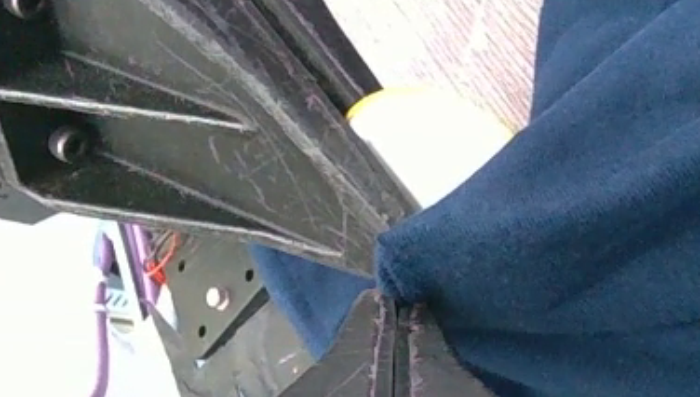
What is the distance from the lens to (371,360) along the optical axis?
10.8 cm

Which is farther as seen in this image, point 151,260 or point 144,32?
point 151,260

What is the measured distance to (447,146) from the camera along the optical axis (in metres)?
0.132

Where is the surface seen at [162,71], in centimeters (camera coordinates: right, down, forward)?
(-3.2, -2.2, 14.3)

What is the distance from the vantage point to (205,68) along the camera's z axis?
5.36 inches

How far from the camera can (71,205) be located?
0.158 metres

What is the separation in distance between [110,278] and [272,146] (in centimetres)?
35.4

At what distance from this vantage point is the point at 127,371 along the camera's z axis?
42.8cm

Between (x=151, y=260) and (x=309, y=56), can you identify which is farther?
(x=151, y=260)

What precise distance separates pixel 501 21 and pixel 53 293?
35.7 cm

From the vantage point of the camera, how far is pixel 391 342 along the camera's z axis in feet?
0.390

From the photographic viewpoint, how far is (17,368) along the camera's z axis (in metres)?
0.537

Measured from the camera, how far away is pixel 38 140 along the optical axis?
0.156m

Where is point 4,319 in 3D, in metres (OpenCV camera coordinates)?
(-0.237, 0.084, 0.571)

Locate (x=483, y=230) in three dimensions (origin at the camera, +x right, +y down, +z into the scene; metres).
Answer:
(0.021, 0.005, 0.123)

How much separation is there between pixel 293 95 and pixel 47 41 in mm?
49

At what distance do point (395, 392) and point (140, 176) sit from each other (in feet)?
0.269

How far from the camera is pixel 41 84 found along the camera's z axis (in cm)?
14.8

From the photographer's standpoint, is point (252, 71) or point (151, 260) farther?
point (151, 260)
